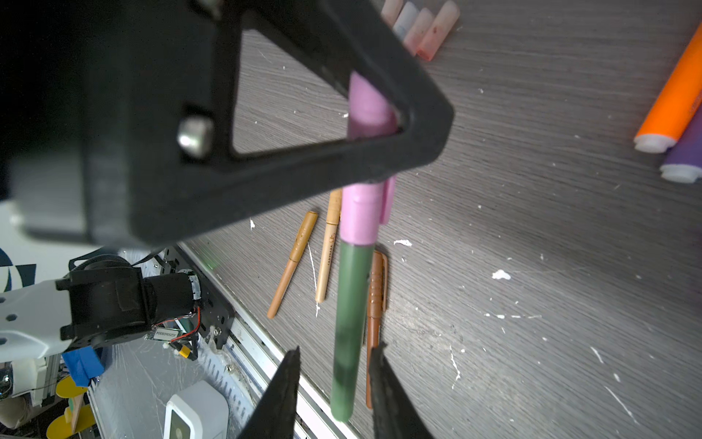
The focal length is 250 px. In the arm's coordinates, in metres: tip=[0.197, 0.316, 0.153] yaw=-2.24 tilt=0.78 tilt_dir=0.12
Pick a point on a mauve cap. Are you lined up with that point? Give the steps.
Mauve cap: pixel (361, 216)
Spot straight below the gripper: (339, 357)
Gap right in the image ≈ 0.018 m
Gap up in the image ≈ 0.051 m
Image right, in the arm's axes = (cos(yaw), sin(yaw)) = (cos(-2.24), sin(-2.24)) = (-0.620, -0.784)
Image up, in the arm's axes = (-sin(yaw), cos(yaw)) = (0.784, -0.620)
Move = gap right × image right + gap up × image up = 0.018 × (-0.620, -0.784) + 0.051 × (0.784, -0.620) = (0.029, -0.046) m
New position = tip + move = (0.197, 0.316) + (0.029, -0.046) = (0.226, 0.270) m
Length of the move = √(0.029² + (-0.046)²) = 0.054 m
Lined up (within 0.02 m)? 0.054 ≥ 0.02, so no
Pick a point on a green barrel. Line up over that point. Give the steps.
Green barrel: pixel (351, 297)
Spot straight below the gripper: (339, 357)
Gap right in the image ≈ 0.010 m
Gap up in the image ≈ 0.024 m
Image right, in the arm's axes = (cos(yaw), sin(yaw)) = (cos(-2.24), sin(-2.24)) = (-0.620, -0.784)
Image up, in the arm's axes = (-sin(yaw), cos(yaw)) = (0.784, -0.620)
Move = gap right × image right + gap up × image up = 0.010 × (-0.620, -0.784) + 0.024 × (0.784, -0.620) = (0.013, -0.023) m
New position = tip + move = (0.197, 0.316) + (0.013, -0.023) = (0.210, 0.293) m
Length of the move = √(0.013² + (-0.023)²) = 0.026 m
Lined up already (within 0.02 m)? 0.026 ≥ 0.02, so no
